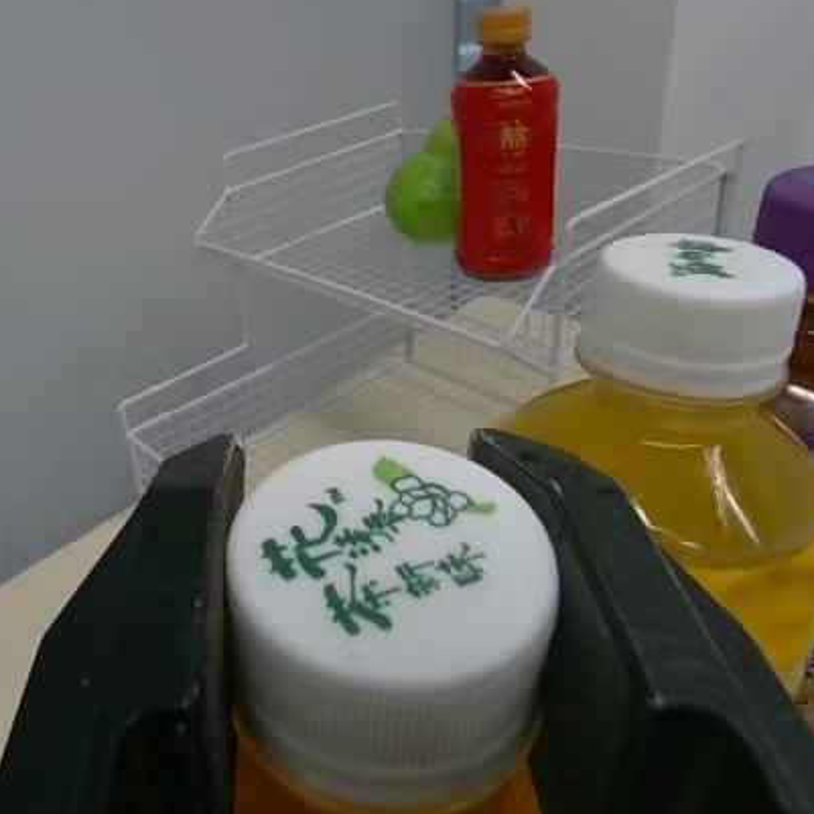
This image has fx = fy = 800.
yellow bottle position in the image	<693, 502>
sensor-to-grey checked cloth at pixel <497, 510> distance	No grey checked cloth in view.
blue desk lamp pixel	Not visible.
